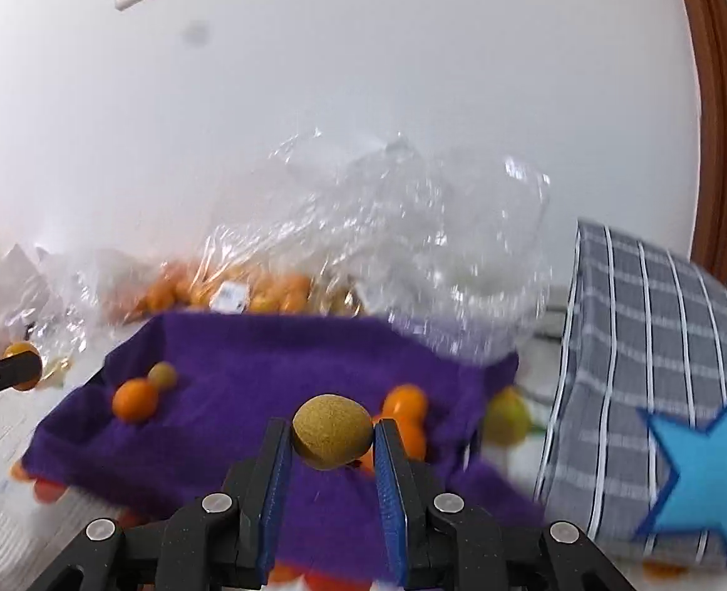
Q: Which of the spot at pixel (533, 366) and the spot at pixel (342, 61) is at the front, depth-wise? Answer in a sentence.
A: When the spot at pixel (533, 366) and the spot at pixel (342, 61) are compared by distance to the camera, the closer is the spot at pixel (533, 366).
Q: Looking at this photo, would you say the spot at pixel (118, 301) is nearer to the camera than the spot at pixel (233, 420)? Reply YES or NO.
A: NO
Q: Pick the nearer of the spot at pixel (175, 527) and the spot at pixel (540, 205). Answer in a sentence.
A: Checking the spot at pixel (175, 527) against the spot at pixel (540, 205), the one with less depth is the spot at pixel (175, 527).
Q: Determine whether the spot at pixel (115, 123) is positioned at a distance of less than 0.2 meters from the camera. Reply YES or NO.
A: NO
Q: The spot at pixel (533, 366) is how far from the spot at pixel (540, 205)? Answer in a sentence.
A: The real-world distance between the spot at pixel (540, 205) and the spot at pixel (533, 366) is approximately 0.139 meters.
